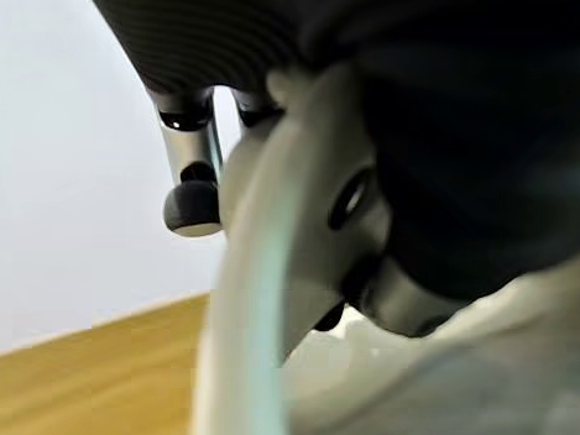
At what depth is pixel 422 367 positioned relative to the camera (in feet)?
0.518

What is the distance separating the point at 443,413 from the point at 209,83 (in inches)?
5.36

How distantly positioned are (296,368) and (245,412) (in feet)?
0.312

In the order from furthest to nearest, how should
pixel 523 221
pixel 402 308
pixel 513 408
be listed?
1. pixel 513 408
2. pixel 402 308
3. pixel 523 221

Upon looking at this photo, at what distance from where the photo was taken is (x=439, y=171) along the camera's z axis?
0.189 ft

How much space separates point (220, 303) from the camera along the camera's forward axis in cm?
6.9

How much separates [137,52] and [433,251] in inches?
2.72

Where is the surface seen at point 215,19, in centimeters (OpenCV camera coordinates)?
(-1.1, -3.1, 6.5)

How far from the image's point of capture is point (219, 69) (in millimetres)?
81

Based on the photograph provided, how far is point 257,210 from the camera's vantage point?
7.0 centimetres

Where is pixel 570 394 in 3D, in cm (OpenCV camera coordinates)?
(11.4, 7.2, 13.9)

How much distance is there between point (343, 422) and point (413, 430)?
0.026 m

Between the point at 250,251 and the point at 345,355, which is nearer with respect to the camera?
the point at 250,251

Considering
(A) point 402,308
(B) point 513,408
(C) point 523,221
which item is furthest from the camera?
(B) point 513,408

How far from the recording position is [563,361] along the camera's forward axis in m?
0.154

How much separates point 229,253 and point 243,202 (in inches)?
0.40

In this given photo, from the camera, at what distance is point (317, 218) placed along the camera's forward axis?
73 mm

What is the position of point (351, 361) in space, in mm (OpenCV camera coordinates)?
(26, 63, 159)

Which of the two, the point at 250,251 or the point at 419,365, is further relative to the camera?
the point at 419,365

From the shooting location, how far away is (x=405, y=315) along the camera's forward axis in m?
0.087

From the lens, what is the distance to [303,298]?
0.269ft

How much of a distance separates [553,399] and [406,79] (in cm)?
15.4
